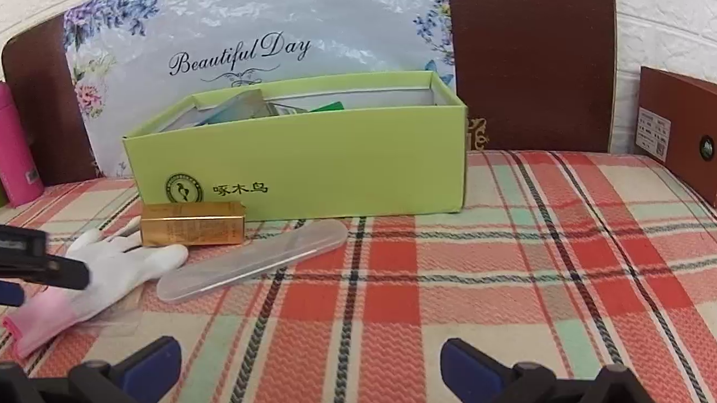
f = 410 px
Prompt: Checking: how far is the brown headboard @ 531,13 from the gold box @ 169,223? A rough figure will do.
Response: approximately 42 cm

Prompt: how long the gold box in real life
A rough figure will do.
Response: approximately 8 cm

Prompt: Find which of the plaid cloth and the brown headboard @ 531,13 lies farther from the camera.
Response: the brown headboard

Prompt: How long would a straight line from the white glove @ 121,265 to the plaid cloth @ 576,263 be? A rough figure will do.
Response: approximately 33 cm

